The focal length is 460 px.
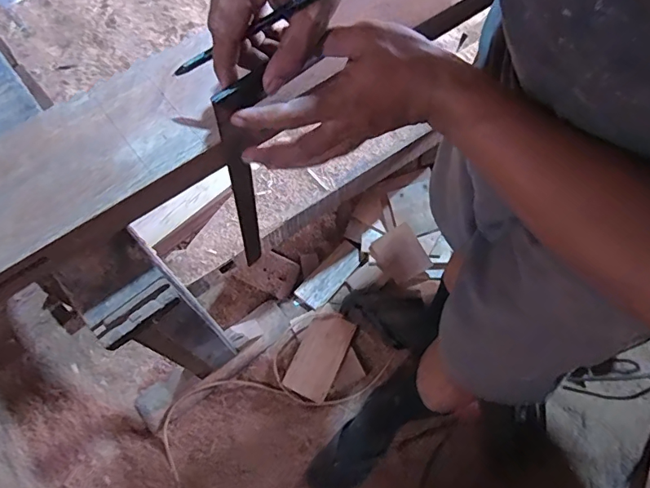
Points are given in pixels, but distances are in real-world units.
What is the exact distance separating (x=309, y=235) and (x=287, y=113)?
2.867 ft

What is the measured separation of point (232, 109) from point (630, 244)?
29.2 centimetres

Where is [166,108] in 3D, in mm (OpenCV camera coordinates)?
(-139, -119, 402)

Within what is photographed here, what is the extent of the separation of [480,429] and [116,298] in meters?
0.866

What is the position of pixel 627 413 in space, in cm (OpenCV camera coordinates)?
(65.8, 36.8, 99.4)

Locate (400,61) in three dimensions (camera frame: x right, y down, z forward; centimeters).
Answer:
(5.6, -13.5, 33.8)

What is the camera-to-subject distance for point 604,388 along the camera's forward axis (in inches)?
40.55

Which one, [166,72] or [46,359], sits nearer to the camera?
[166,72]

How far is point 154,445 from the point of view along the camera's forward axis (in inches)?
39.03

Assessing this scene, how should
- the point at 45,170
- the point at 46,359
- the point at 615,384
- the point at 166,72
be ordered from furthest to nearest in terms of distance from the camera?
the point at 46,359 > the point at 615,384 > the point at 166,72 > the point at 45,170

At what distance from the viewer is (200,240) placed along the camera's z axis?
0.897m

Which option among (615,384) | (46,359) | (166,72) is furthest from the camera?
(46,359)

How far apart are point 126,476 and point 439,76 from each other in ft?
3.313

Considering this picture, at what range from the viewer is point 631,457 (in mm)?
915

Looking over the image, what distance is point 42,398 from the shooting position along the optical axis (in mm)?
1051

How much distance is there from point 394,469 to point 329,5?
0.970m

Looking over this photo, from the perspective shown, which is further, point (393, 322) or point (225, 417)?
point (393, 322)

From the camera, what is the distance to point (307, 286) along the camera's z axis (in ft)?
3.840

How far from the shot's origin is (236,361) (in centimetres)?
109.3

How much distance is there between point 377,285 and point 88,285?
0.846m

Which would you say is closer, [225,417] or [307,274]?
[225,417]

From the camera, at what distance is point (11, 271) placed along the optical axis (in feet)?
1.115

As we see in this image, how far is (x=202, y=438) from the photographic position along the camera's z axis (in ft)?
3.325
